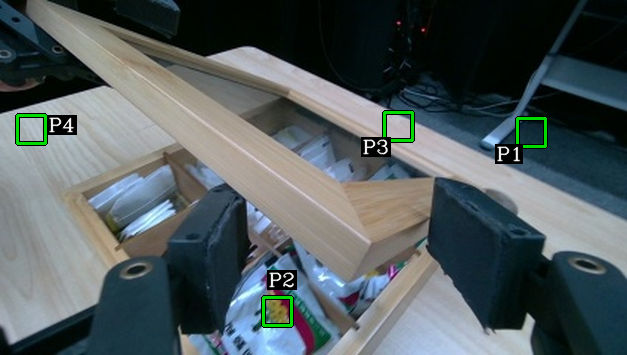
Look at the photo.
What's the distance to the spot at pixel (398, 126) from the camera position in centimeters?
47.6cm
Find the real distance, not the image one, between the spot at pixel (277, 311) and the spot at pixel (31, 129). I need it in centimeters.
43.2cm
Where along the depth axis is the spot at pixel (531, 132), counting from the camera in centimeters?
174.9cm
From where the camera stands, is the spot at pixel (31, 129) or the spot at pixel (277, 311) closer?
the spot at pixel (277, 311)
